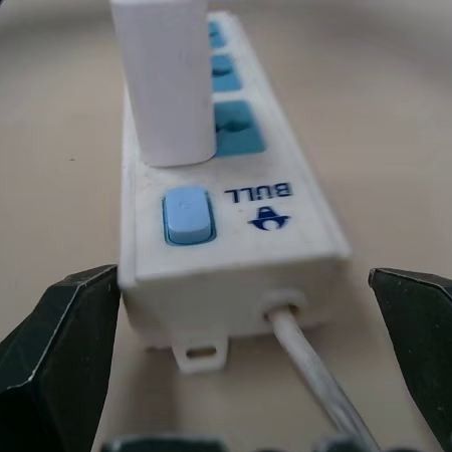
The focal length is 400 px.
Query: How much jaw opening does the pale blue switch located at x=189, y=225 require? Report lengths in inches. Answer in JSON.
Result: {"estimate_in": 0.4}
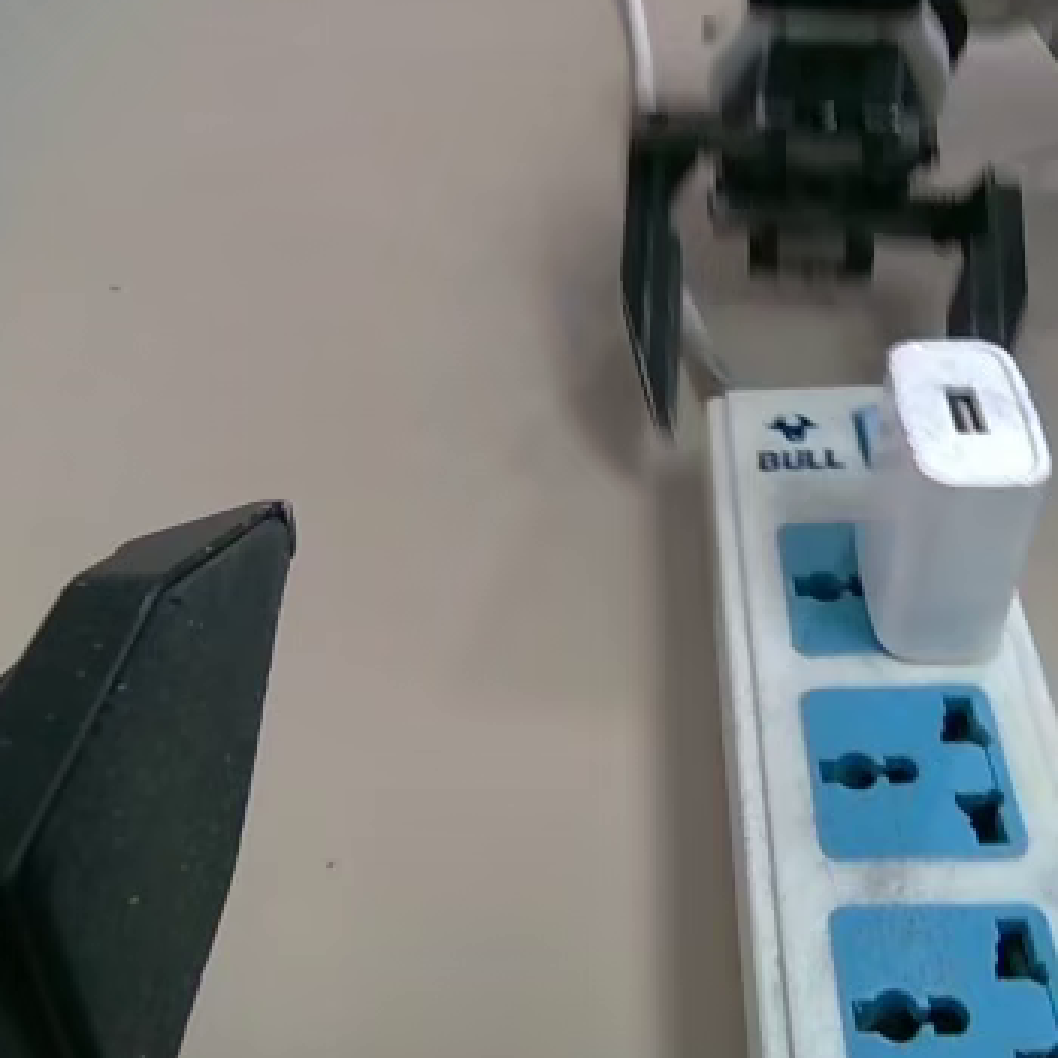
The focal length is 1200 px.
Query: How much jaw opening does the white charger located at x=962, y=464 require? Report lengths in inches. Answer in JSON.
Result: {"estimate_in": 1.1}
